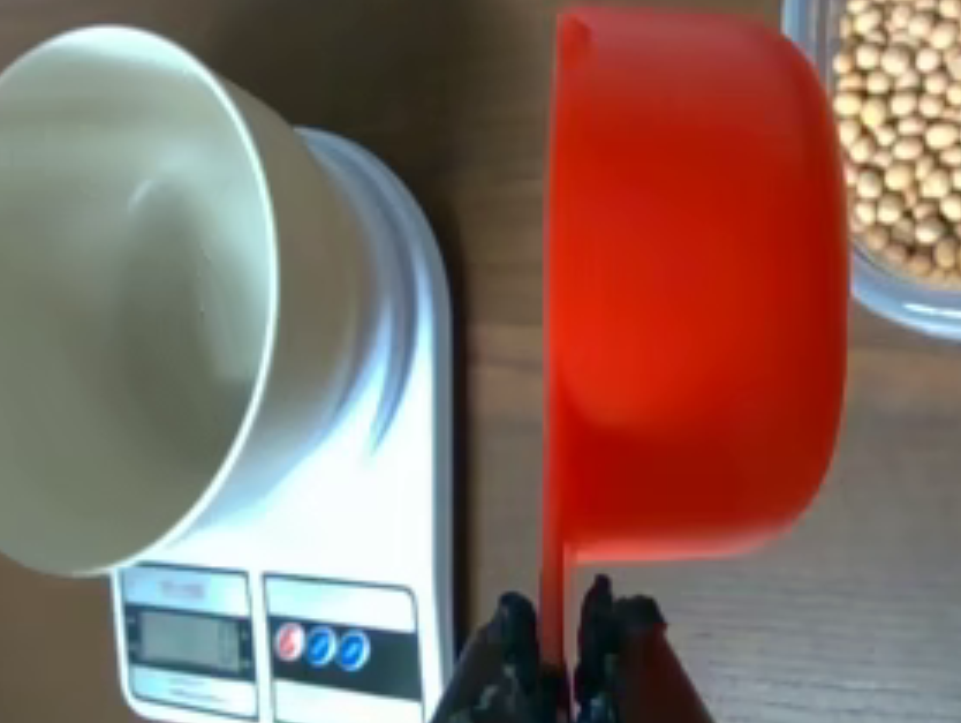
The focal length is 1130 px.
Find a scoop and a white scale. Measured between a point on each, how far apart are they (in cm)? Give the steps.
Scoop: pixel (700, 233), depth ≈ 9.9 cm
White scale: pixel (278, 614), depth ≈ 39.8 cm
Difference across the image ≈ 15.7 cm
Depth difference = 39.8 − 9.9 = 29.9 cm
Total distance = √(difference across the image² + depth difference²) = √(15.7² + 29.9²) = 33.8 cm
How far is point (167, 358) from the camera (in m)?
0.410
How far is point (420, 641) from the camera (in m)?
0.368
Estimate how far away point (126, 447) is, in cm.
39.9
